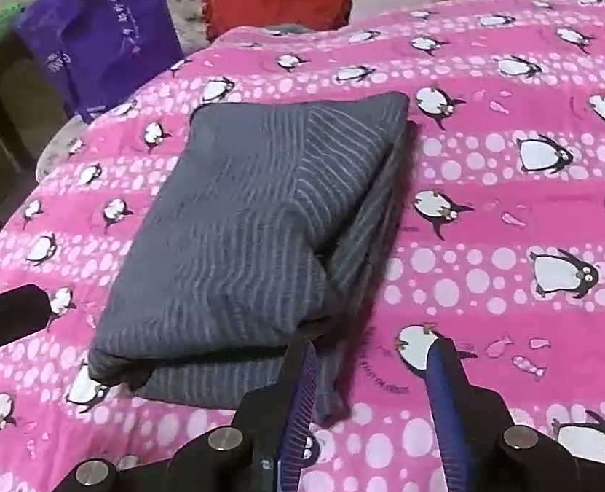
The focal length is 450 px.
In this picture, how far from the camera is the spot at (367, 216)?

32.1 centimeters

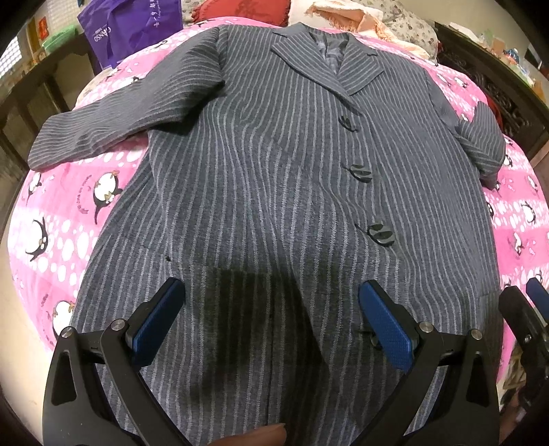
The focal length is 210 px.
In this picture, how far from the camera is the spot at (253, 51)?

24.5 centimeters

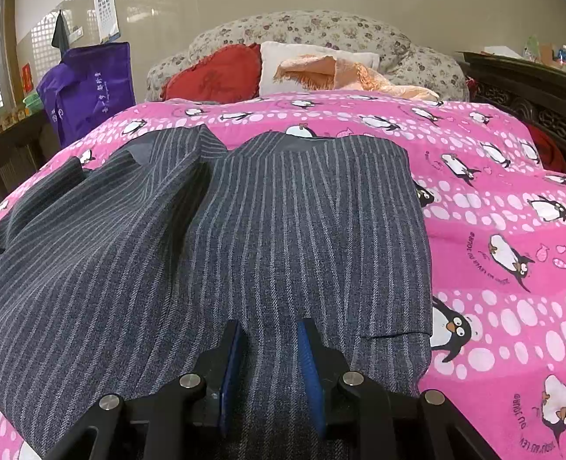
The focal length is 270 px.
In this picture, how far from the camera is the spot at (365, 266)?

13.0 centimeters

